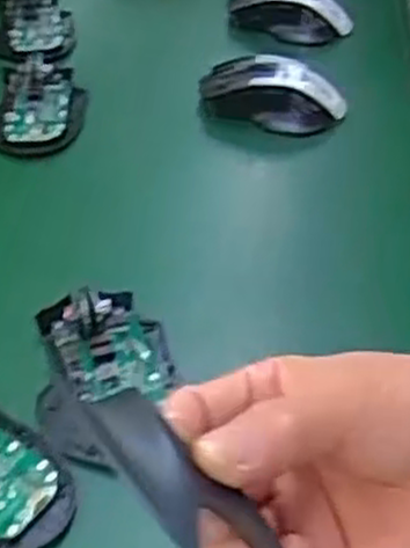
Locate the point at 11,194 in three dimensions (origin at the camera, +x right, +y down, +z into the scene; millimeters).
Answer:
(-135, -56, 628)

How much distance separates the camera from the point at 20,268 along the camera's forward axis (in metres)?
0.648

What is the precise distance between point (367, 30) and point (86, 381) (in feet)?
1.568

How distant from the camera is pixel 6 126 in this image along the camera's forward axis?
0.670 metres

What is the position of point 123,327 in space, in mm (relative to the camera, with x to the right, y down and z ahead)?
(-45, 29, 507)

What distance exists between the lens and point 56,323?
505 mm

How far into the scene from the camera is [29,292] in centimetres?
65.3

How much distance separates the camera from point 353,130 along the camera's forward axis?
2.234 feet

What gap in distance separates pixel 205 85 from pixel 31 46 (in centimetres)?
17.5

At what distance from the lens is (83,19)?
0.941 m

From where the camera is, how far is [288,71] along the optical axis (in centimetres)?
67.5

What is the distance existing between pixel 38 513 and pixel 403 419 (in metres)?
0.216

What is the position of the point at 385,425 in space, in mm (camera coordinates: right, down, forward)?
(54, 45, 268)

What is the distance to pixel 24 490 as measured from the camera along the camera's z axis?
1.419 feet

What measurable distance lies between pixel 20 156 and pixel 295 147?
0.667 ft

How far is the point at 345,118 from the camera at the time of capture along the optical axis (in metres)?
0.682
